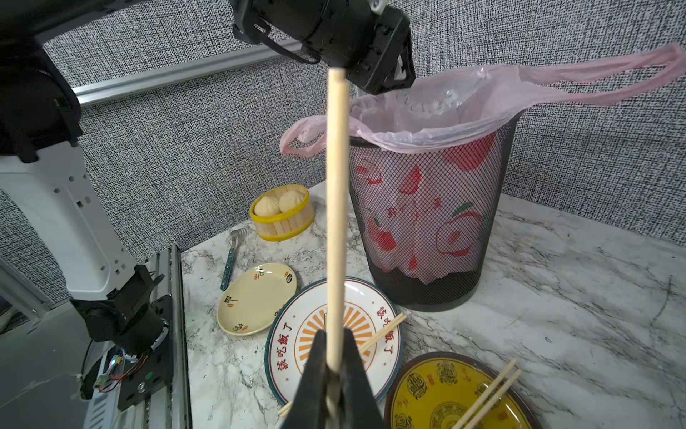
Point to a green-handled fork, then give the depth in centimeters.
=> (230, 260), 56.7 centimetres
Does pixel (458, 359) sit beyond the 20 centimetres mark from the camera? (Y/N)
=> Y
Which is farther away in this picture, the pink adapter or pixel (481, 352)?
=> no pink adapter visible
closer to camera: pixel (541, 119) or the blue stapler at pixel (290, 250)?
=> blue stapler not visible
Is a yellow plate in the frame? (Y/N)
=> Y
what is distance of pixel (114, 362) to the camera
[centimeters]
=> 40.0 centimetres
